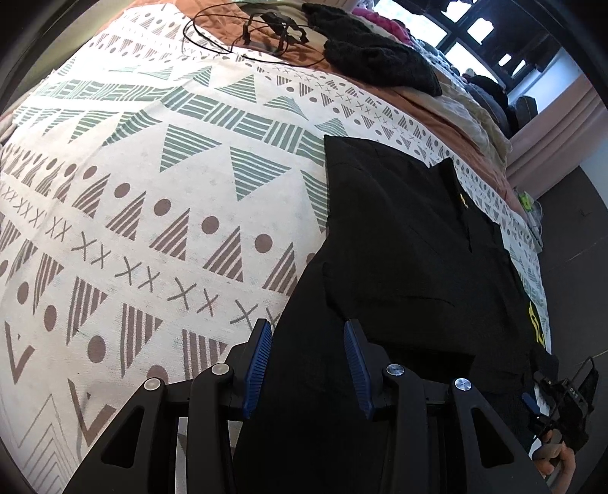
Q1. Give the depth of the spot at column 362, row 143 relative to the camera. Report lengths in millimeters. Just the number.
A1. 286

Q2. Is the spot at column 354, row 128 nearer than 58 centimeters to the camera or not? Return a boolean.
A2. True

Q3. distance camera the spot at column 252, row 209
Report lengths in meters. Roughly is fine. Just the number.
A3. 0.19

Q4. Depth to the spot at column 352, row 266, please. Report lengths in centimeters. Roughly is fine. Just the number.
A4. 18

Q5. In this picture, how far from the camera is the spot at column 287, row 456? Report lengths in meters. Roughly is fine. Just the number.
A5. 0.11

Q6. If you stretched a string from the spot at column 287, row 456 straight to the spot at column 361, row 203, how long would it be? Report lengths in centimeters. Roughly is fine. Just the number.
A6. 22

